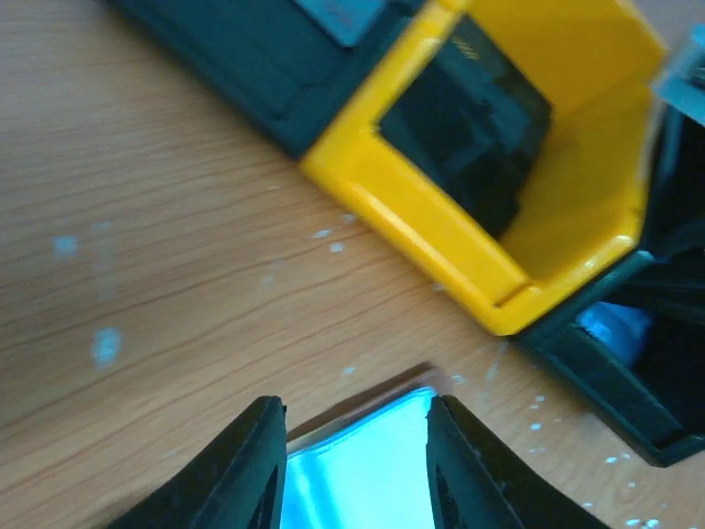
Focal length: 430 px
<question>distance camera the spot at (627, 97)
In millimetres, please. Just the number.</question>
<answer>230</answer>
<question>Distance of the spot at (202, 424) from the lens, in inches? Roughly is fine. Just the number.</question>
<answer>6</answer>
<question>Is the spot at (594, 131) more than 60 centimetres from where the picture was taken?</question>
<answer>No</answer>
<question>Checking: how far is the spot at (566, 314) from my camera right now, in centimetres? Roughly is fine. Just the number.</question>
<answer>19</answer>
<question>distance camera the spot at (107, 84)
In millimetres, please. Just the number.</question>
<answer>170</answer>
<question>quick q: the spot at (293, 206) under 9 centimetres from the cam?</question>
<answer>No</answer>
